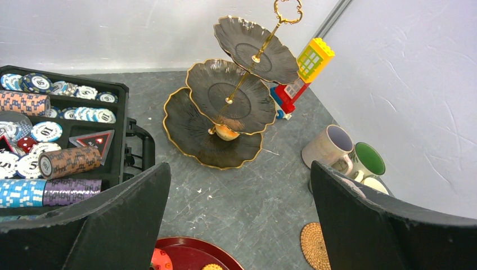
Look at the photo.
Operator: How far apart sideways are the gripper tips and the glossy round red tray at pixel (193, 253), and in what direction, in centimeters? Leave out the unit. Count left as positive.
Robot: 8.4
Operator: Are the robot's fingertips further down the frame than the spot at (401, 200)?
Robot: no
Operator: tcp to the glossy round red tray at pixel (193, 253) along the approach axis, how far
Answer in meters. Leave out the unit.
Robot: 0.030
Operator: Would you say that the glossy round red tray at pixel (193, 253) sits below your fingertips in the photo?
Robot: yes
